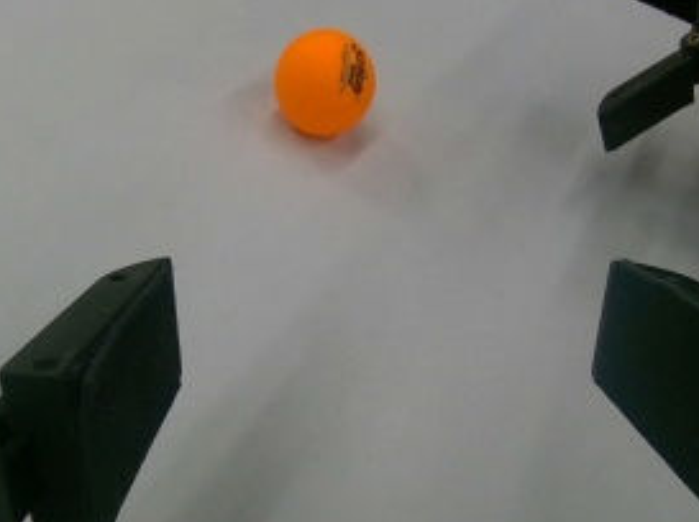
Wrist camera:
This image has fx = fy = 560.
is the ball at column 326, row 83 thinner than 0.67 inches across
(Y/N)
N
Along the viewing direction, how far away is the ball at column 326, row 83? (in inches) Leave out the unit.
8.0
